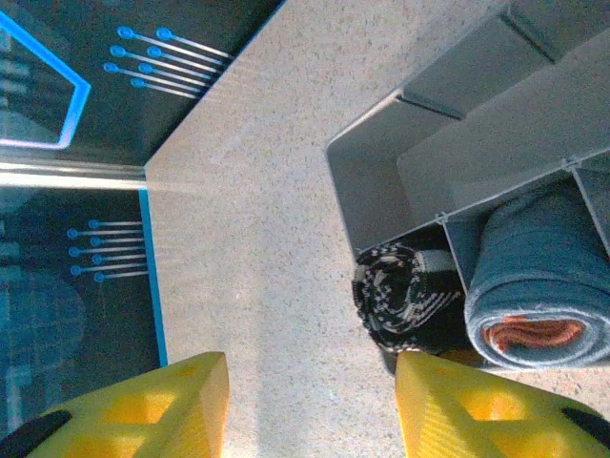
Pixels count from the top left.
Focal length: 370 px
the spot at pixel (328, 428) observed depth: 38 centimetres
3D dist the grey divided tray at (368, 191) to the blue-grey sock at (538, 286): 14 centimetres
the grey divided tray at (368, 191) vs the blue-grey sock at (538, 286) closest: the blue-grey sock
